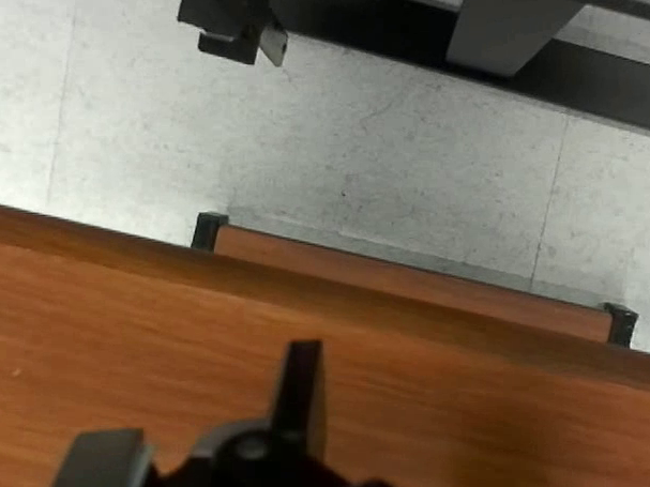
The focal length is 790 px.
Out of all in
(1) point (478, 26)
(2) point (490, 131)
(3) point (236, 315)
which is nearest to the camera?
(3) point (236, 315)

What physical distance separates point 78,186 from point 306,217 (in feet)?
0.95

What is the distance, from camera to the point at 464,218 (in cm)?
100.4

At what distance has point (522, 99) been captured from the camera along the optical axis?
98.3 cm

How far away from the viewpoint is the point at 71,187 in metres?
1.04

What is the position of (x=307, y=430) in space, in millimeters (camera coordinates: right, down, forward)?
(-3, 30, 125)

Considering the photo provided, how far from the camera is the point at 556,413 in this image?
218mm

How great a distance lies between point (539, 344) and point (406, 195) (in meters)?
0.79

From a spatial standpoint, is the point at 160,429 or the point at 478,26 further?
the point at 478,26

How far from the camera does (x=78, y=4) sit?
1.01 metres

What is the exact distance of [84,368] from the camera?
0.775 ft

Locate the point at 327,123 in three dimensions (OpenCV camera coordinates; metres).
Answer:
(0.004, -0.151, 1.005)

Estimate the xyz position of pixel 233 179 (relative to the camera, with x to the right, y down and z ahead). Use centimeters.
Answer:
(-11.4, -8.1, 102.3)

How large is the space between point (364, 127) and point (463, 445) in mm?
808

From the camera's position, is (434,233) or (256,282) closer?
(256,282)

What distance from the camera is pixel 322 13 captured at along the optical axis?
95.2 centimetres

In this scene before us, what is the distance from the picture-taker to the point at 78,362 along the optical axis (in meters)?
0.24

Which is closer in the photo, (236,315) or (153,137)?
(236,315)

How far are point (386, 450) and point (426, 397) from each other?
20 millimetres

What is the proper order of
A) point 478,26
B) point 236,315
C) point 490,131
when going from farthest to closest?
point 490,131 > point 478,26 > point 236,315

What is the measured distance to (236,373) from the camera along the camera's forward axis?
23.1 cm

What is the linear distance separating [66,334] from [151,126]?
81.7cm

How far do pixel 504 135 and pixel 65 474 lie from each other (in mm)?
933
